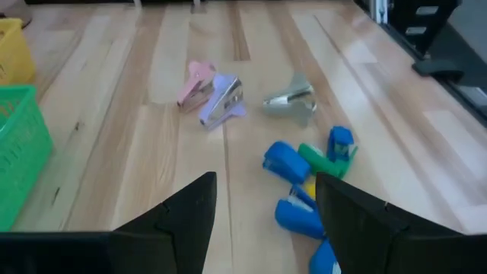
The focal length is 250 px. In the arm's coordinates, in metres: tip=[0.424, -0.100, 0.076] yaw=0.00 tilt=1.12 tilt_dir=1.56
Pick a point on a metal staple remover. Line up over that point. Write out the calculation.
Metal staple remover: pixel (291, 99)
Where the gripper would land: (257, 252)
Error right in the picture ≈ 0.038 m
Error up in the picture ≈ 0.141 m
Picture right, in the arm's axes = (cos(yaw), sin(yaw)) = (cos(0.00), sin(0.00)) = (1.000, 0.000)
Picture up, in the arm's axes = (-sin(yaw), cos(yaw)) = (0.000, 1.000)
Move = error right × picture right + error up × picture up = 0.038 × (1.000, 0.000) + 0.141 × (0.000, 1.000) = (0.038, 0.141) m
Goal = tip + move = (0.424, -0.100) + (0.038, 0.141) = (0.462, 0.041) m
Distance to move = √(0.038² + 0.141²) = 0.146 m
Lined up already (within 0.02 m)? 0.146 ≥ 0.02, so no
